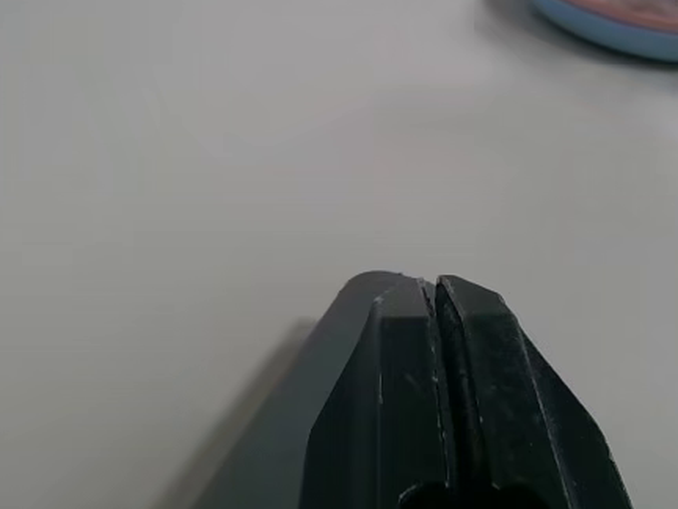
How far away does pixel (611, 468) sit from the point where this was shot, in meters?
0.061 m

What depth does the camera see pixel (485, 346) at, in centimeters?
7.1 cm

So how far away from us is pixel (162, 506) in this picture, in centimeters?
16.0 cm

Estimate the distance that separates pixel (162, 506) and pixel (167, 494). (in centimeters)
0.3 cm

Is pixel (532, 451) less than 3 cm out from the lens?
Nope

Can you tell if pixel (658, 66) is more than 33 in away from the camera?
Nope

